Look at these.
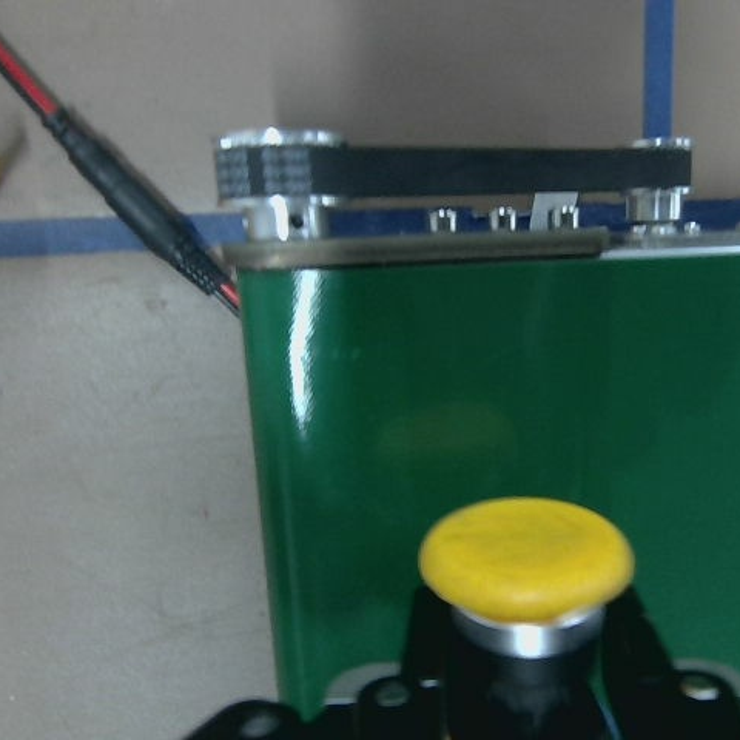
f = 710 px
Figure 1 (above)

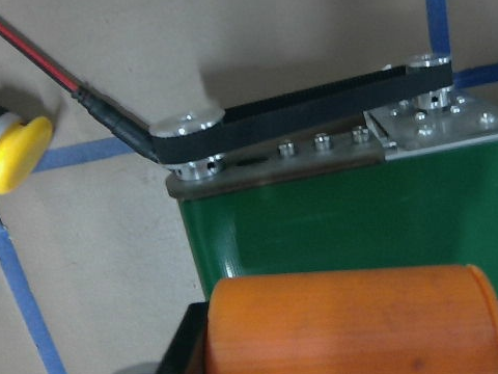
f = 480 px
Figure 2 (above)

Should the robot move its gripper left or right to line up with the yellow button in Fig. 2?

left

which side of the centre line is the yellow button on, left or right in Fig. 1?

right

